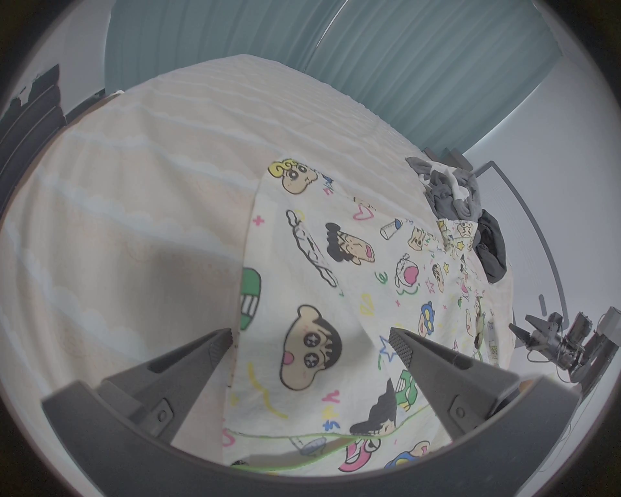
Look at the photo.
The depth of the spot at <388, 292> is 156mm.
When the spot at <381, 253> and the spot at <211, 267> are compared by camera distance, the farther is the spot at <381, 253>.
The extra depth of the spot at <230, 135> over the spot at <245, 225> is 42mm.
